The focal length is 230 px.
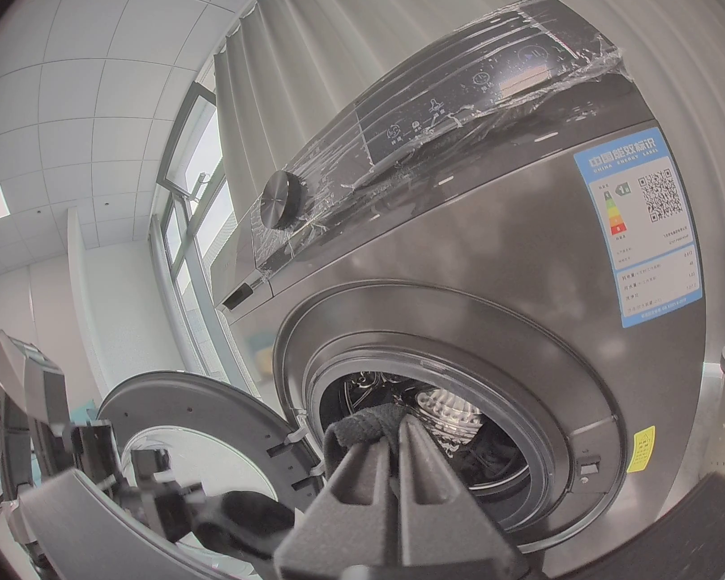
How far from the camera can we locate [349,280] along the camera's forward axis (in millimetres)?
200

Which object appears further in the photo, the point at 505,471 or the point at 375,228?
the point at 505,471

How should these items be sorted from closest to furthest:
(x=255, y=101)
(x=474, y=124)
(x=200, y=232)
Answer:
1. (x=474, y=124)
2. (x=255, y=101)
3. (x=200, y=232)

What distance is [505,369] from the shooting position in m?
0.145

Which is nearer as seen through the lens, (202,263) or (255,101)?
(255,101)

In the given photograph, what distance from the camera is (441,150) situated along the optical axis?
0.407 ft

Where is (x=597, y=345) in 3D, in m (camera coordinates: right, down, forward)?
(0.142, 0.035, 0.096)

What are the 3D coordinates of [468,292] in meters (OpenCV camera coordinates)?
(0.069, 0.002, 0.143)

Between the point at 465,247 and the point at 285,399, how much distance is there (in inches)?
14.10

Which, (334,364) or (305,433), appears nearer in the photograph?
(334,364)

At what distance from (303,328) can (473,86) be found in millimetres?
276

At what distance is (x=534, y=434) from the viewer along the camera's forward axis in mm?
135

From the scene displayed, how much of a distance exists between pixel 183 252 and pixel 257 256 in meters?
2.833

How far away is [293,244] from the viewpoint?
22.2 cm

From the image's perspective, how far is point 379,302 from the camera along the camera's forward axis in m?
0.197

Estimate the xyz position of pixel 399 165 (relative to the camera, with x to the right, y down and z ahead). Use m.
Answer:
(0.023, -0.082, 0.141)

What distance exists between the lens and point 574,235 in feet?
0.313

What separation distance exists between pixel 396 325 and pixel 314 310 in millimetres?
98

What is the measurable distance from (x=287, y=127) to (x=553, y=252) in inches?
42.74

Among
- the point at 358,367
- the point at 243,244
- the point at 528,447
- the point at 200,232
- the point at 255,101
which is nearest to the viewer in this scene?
the point at 528,447

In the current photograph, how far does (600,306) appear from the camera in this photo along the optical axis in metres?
0.093

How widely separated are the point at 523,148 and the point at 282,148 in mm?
1039

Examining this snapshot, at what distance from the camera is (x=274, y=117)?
0.878 m
